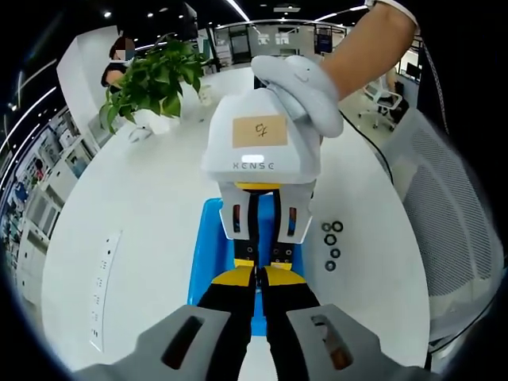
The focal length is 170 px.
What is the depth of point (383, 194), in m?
0.254
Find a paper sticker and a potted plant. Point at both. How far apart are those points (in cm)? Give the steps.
Paper sticker: pixel (255, 131), depth ≈ 7.4 cm
Potted plant: pixel (151, 86), depth ≈ 33.0 cm
Gap in the image plane ≈ 39.6 cm
Depth gap = 33.0 - 7.4 = 25.6 cm
Straight-line distance = √(gap in the image plane² + depth gap²) = √(39.6² + 25.6²) = 47.2 cm
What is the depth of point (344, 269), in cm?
18.7
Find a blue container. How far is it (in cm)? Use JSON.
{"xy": [214, 254], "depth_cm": 21.4}
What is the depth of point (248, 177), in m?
0.078
